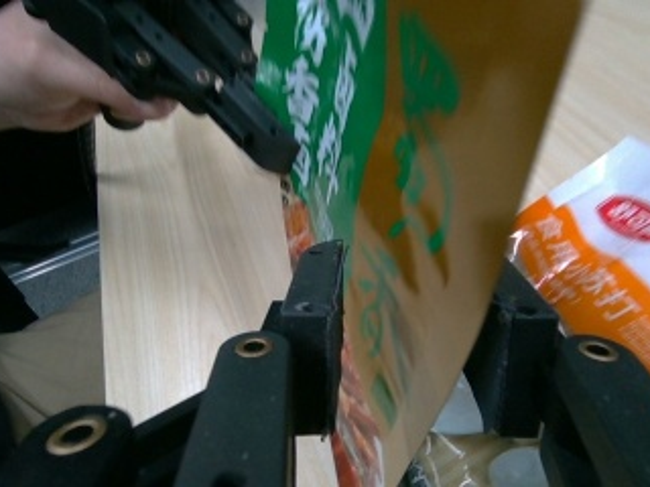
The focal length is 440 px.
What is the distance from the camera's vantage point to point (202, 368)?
263 mm

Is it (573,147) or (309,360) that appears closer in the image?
(309,360)

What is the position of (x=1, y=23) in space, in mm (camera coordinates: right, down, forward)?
(-153, -105, 219)

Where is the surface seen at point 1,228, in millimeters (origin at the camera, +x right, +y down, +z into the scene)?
(-817, -39, 1164)

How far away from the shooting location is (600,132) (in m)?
0.306

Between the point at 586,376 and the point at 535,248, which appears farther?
the point at 535,248

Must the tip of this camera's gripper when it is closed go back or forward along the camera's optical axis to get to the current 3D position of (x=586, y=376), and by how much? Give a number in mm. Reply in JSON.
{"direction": "back", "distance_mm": 51}

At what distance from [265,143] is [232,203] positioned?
0.549ft

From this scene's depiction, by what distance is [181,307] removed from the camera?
0.964 feet

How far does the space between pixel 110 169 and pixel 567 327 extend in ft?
1.259

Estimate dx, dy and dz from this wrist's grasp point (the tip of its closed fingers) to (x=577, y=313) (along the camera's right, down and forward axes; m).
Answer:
(0.094, 0.022, 0.074)

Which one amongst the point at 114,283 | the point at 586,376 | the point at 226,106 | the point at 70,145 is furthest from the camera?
the point at 70,145

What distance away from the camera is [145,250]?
0.333m

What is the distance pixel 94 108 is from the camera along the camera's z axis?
0.260 m

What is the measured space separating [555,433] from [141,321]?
27.4cm

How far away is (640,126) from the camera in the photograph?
300 millimetres

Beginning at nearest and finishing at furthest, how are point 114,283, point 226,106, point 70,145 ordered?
point 226,106, point 114,283, point 70,145

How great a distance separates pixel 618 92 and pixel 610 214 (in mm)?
169

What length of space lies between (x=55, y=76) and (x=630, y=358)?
25.3cm

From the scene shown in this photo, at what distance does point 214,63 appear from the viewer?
0.209 metres

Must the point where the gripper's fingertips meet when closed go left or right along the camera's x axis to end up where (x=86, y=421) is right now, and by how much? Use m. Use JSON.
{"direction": "left", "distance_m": 0.048}

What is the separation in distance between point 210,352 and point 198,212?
12.3cm

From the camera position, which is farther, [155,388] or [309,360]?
[155,388]

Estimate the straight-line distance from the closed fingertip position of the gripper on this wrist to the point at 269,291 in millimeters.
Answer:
184

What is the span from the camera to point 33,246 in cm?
128.7

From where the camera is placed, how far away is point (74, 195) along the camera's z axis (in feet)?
3.843

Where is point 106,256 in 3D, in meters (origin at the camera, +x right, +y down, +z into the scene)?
(-0.161, 0.010, 0.336)
